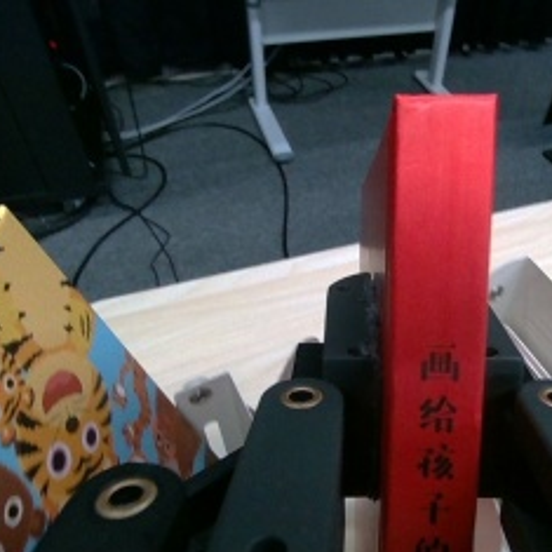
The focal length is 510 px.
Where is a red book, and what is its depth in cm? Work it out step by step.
Location: (428, 182)
Edge pixels: (382, 326), (485, 330)
Apparent span = sqrt((485 - 382)^2 + (330 - 326)^2) = 103 px
Physical span: about 1.3 cm
Distance = focal length * physical span / apparent span = 510 * 1.3 / 103 = 6.4 cm
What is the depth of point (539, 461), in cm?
6.3
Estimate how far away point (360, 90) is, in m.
2.136
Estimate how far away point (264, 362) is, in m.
0.403
